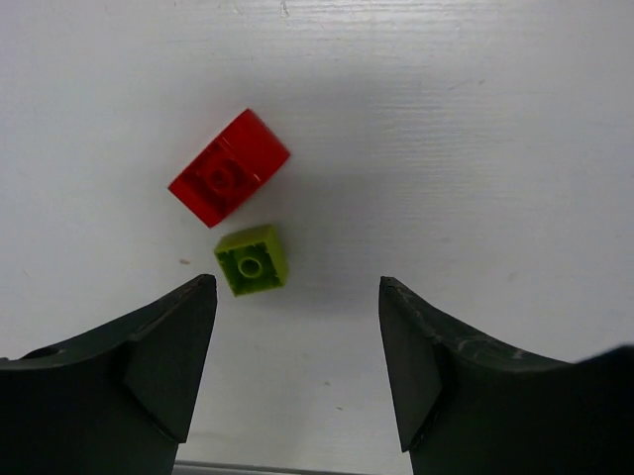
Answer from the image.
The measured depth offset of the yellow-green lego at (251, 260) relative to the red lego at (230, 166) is 0.031 m.
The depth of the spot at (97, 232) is 0.241 m.
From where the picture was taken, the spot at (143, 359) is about 0.086 m away.
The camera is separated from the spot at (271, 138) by 0.196 m.
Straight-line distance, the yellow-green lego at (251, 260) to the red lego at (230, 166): 0.058 m.
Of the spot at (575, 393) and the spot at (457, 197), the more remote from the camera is the spot at (457, 197).
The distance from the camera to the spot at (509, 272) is 0.227 m.
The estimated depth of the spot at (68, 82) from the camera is 0.199 m.
